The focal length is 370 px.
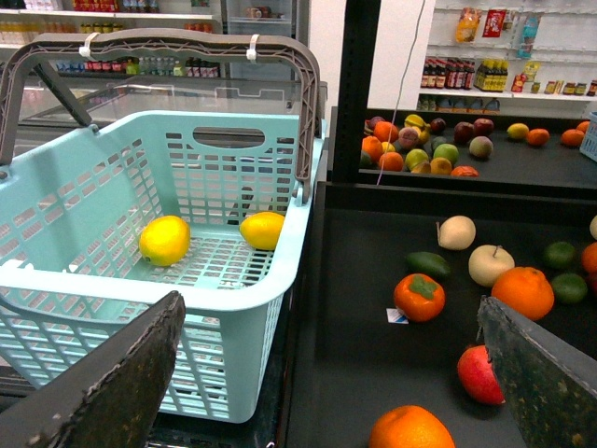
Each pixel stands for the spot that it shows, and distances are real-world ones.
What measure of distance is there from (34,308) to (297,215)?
7.80 inches

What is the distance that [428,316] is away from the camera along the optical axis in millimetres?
649

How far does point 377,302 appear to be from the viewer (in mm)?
707

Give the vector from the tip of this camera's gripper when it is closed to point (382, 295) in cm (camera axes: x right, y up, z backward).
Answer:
(15.7, -11.0, -62.1)

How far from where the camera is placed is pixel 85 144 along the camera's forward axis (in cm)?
42.2

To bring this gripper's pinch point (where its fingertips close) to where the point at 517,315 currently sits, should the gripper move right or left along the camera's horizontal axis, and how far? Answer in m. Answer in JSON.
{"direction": "right", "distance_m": 0.044}

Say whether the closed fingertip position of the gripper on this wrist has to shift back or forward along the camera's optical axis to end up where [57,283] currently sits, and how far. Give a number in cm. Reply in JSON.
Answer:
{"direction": "forward", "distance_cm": 11.1}

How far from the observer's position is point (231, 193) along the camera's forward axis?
56.9cm

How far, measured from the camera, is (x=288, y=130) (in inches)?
20.24

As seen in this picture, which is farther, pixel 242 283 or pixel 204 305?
pixel 242 283

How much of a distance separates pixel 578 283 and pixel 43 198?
2.894ft

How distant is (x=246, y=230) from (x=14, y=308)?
1.042 ft

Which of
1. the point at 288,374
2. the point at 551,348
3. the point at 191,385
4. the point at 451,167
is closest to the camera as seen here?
the point at 551,348

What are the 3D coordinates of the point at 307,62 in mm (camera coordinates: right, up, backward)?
(8, 134, -300)

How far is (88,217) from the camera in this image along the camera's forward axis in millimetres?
424

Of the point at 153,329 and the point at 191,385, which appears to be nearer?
the point at 153,329

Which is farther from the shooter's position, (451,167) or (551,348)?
(451,167)

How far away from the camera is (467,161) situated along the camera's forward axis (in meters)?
1.388

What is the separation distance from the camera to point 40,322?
263 mm

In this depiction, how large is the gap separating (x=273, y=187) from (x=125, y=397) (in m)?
0.492

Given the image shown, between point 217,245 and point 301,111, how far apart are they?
0.326m

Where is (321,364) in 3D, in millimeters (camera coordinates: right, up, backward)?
(37, -215, -585)

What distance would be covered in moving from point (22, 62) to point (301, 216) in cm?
28.4

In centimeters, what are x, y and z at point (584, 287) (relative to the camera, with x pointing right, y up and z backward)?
(55.8, -11.6, -71.7)

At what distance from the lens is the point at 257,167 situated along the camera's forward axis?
54.5 centimetres

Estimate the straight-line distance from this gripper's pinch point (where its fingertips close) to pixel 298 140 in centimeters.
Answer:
21.3

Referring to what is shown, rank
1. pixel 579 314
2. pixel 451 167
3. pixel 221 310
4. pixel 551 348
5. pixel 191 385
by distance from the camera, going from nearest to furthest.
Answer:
pixel 551 348 → pixel 221 310 → pixel 191 385 → pixel 579 314 → pixel 451 167
